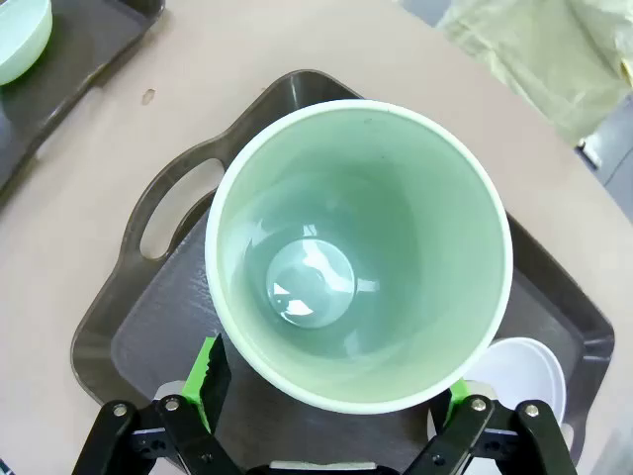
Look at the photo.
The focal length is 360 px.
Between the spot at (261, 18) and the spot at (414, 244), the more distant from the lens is the spot at (261, 18).
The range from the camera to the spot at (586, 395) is 250 mm.
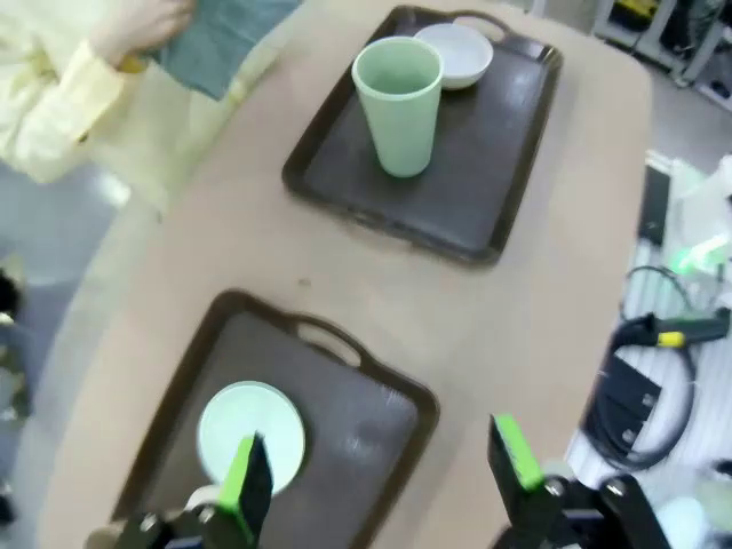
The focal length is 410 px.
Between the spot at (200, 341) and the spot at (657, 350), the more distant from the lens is the spot at (657, 350).
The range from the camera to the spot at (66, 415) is 1398 mm.
